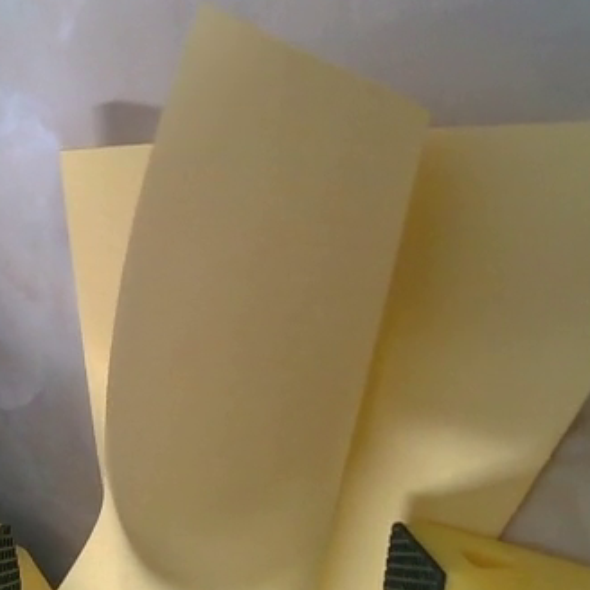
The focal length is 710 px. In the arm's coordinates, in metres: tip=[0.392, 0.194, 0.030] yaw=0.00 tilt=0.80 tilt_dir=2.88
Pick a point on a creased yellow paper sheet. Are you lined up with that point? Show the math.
Creased yellow paper sheet: at (285, 157)
Going straight down, the gripper lands at: (220, 547)
Offset right in the picture ≈ 0.006 m
Offset up in the picture ≈ 0.052 m
Picture right, in the arm's axes = (cos(yaw), sin(yaw)) = (cos(0.00), sin(0.00)) = (1.000, 0.000)
Picture up, in the arm's axes = (-sin(yaw), cos(yaw)) = (0.000, 1.000)
Move = offset right × picture right + offset up × picture up = 0.006 × (1.000, 0.000) + 0.052 × (0.000, 1.000) = (0.006, 0.052) m
Goal = tip + move = (0.392, 0.194) + (0.006, 0.052) = (0.398, 0.246) m
Length of the move = √(0.006² + 0.052²) = 0.052 m
Lined up (within 0.02 m)? 0.052 ≥ 0.02, so no
